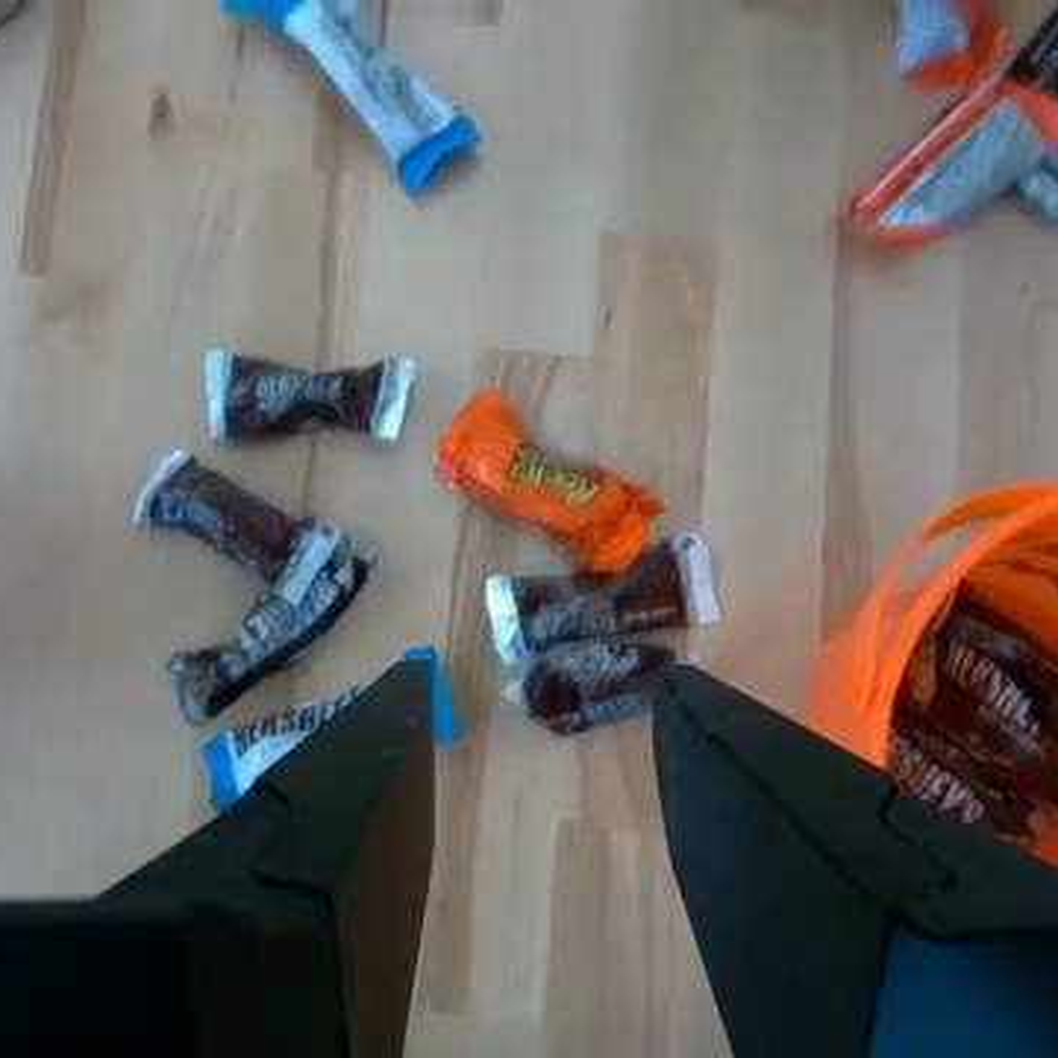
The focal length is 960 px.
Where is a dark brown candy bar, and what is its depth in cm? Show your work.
Position in the image: (265, 398)
Opposite edges: (207, 395), (407, 395)
Size in the image = 407 − 207 = 200 px
Real size ≈ 7.2 cm
Distance from the camera = focal length × real size / size in the image = 960 × 7.2 / 200 = 34.6 cm
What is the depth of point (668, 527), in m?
0.341
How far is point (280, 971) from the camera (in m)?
0.046
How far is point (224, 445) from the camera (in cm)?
35.0
